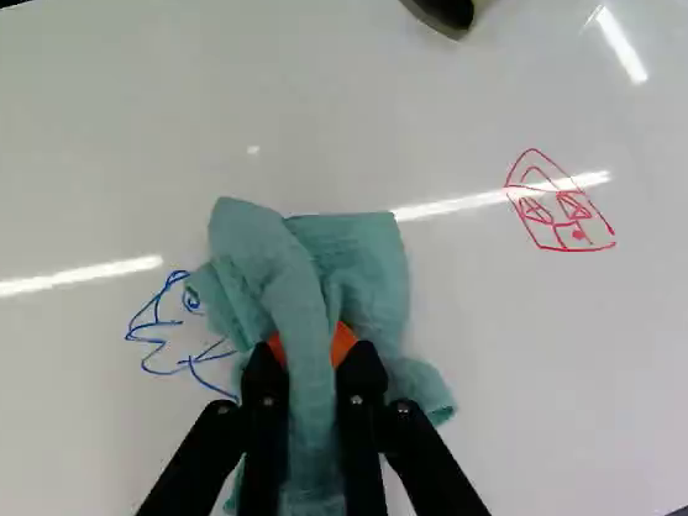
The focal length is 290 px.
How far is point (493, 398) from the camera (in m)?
0.205
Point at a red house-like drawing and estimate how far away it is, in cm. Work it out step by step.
Pixel: (561, 214)
Opposite edges: (510, 168), (593, 251)
Size in pixels = sqrt((593 - 510)**2 + (251 - 168)**2) = 117 px
Actual size ~ 9.4 cm
Distance = focal length * actual size / size in pixels = 290 * 9.4 / 117 = 23.3 cm
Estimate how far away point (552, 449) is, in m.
0.197
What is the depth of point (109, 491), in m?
0.186
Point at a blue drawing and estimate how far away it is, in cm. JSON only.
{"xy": [171, 333], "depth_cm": 21.6}
